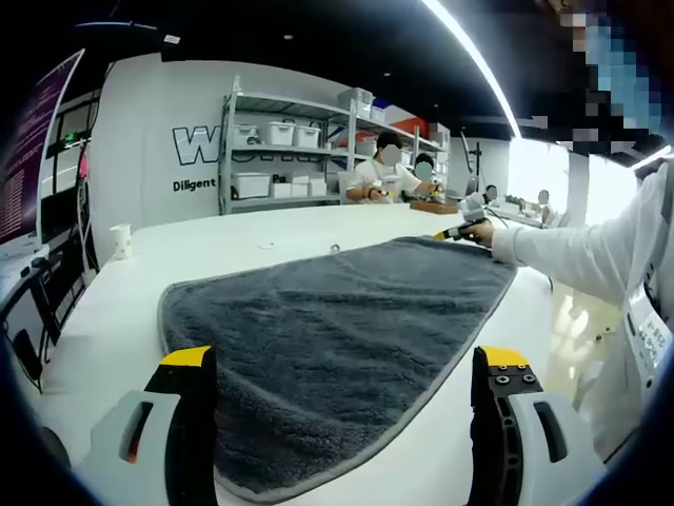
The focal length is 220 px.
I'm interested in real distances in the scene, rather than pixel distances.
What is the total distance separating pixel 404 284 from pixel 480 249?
0.352m

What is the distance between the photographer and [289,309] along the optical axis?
0.265 m

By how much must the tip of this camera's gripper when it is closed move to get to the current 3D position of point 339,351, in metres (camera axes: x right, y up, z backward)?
(0.001, -0.046, -0.079)

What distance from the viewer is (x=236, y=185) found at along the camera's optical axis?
7.072 ft

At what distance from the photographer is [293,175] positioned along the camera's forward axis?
2902 mm

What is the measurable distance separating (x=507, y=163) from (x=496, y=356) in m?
6.709

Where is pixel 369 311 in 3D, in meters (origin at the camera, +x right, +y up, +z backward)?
(0.035, -0.074, -0.272)

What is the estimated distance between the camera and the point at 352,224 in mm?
834

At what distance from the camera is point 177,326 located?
0.643 ft

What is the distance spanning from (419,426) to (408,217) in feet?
3.357

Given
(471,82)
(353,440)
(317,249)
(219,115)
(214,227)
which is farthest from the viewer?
(471,82)

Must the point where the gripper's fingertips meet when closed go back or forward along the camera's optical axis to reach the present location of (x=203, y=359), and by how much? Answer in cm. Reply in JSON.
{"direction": "back", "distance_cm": 4.2}

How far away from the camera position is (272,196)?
7.995 feet

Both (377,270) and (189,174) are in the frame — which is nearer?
(377,270)

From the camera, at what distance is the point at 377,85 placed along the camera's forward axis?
303.6 centimetres

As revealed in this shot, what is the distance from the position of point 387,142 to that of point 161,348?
1.880 m

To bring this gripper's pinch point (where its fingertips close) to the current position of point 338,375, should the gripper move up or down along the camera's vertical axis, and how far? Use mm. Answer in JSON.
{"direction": "down", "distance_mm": 56}

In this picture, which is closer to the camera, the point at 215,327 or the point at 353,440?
the point at 353,440

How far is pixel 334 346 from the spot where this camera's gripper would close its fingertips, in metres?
0.096

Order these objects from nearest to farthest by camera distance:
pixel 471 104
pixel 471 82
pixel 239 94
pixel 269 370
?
pixel 269 370
pixel 239 94
pixel 471 82
pixel 471 104

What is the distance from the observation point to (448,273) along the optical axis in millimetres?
394

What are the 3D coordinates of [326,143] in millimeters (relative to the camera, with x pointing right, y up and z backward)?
(-195, 1459, -2756)

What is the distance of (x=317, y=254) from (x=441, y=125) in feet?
19.162

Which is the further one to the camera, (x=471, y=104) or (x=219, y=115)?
(x=471, y=104)

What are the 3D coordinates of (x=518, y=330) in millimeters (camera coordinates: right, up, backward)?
(246, -108, -222)

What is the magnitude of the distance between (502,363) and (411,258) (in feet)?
1.306

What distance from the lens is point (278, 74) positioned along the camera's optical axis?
2235 millimetres
